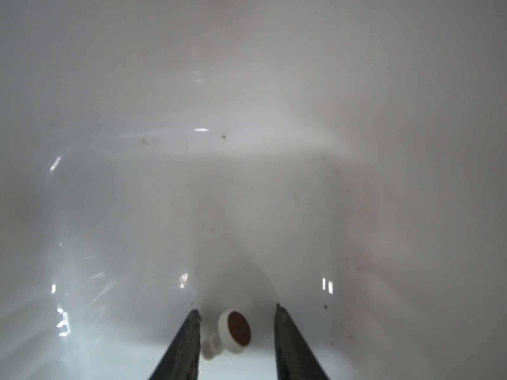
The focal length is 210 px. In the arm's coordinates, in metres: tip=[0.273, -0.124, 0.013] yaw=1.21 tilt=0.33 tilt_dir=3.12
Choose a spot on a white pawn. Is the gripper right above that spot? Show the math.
White pawn: at (236, 330)
Where the gripper would land: (236, 321)
Offset right in the image ≈ 0.000 m
Offset up in the image ≈ -0.003 m
Image right, in the arm's axes = (cos(yaw), sin(yaw)) = (cos(1.21), sin(1.21)) = (0.353, 0.936)
Image up, in the arm's axes = (-sin(yaw), cos(yaw)) = (-0.936, 0.353)
Move = offset right × image right + offset up × image up = 0.000 × (0.353, 0.936) + (-0.003) × (-0.936, 0.353) = (0.003, -0.001) m
New position = tip + move = (0.273, -0.124) + (0.003, -0.001) = (0.276, -0.125) m
Length of the move = √(0.003² + (-0.001)²) = 0.003 m
Lined up (within 0.02 m)? 0.003 < 0.02, so yes
